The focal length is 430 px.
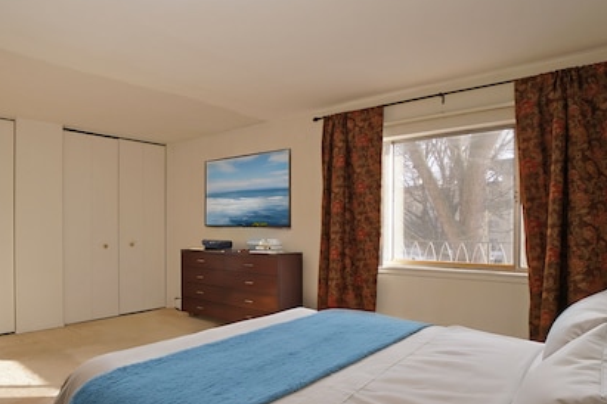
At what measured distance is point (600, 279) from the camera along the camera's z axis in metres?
3.14

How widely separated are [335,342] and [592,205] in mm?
2224

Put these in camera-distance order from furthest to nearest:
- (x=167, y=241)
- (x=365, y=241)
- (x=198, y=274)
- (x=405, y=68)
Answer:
1. (x=167, y=241)
2. (x=198, y=274)
3. (x=365, y=241)
4. (x=405, y=68)

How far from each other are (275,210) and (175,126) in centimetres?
155

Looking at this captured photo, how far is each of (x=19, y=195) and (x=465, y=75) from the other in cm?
450

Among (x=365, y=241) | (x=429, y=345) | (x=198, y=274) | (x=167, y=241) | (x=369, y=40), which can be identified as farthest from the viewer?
(x=167, y=241)

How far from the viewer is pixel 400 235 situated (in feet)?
13.8

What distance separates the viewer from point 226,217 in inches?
209

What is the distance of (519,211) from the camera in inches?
141

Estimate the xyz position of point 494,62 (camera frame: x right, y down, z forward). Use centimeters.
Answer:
(137, -101, 341)

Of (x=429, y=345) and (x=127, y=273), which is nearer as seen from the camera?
(x=429, y=345)

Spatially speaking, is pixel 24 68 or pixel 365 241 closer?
pixel 24 68

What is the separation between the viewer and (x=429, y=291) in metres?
3.86

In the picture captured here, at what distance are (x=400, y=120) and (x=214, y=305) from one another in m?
2.80

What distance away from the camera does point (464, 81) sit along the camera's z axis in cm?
374

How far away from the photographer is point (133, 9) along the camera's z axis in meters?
2.38

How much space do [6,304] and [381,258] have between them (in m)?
3.94

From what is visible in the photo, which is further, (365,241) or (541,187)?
(365,241)

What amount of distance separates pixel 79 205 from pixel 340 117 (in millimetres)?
3235

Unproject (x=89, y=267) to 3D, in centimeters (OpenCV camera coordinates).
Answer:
(-265, 81, 500)

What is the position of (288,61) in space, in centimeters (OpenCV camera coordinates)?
(-12, -102, 322)

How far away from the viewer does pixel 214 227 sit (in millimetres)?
5447

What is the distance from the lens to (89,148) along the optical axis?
16.7 feet
